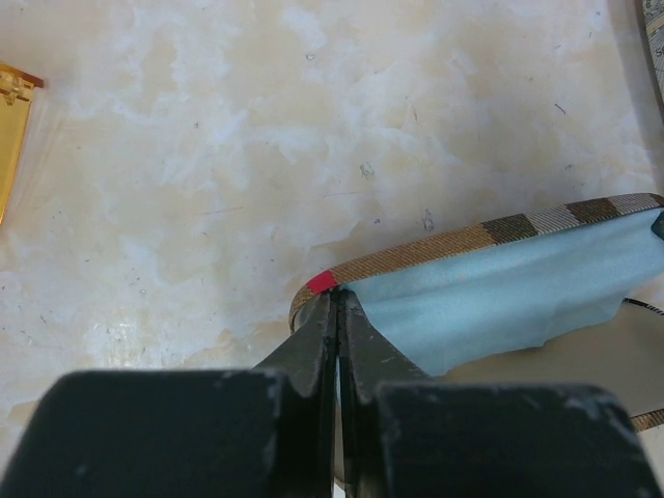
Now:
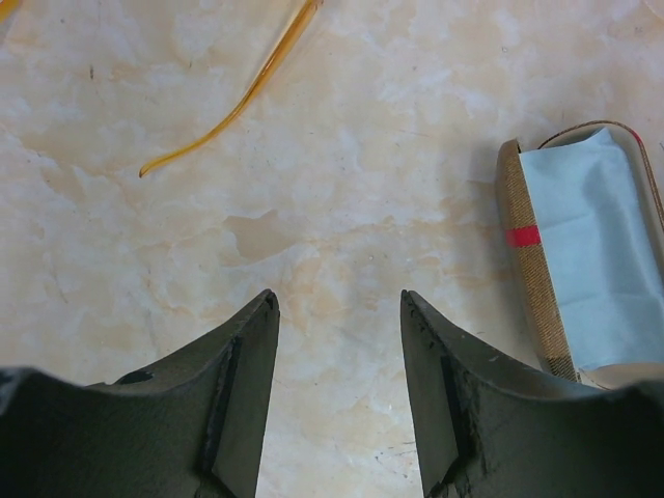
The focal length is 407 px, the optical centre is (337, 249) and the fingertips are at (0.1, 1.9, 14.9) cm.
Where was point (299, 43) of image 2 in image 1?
[31, 150]
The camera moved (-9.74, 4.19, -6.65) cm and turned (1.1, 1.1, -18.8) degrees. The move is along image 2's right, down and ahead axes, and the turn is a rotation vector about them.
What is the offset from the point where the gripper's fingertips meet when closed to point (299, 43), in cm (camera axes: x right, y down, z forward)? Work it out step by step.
Match in image 1: (31, 150)
Lens distortion: small
Without the rotation = (31, 150) rotated by (-1.1, -1.1, 18.8) degrees = (68, 62)
Parallax in x = 68 - 299 = -231 px
Pixels from centre = 68 - 337 = -269 px
Depth = (focal length × move right - pixels from centre × move ahead) / parallax = (407 × (-9.74) - (-269) × (-6.65)) / (-231) = (-3964.18 - 1788.85) / (-231) = -5753.03 / (-231) = 24.9 cm
Right of the camera = (x - centre x) × depth / focal length = (299 - 337) × 24.9 / 407 = -2.3 cm
Down from the camera = (y - centre y) × depth / focal length = (43 - 249) × 24.9 / 407 = -12.6 cm
Offset = (right, down, depth) - fingertips = (-2.3, -12.6, 24.9) - (0.1, 1.9, 14.9) = (-2.4, -14.5, 10.0) cm
Between the fingers? no
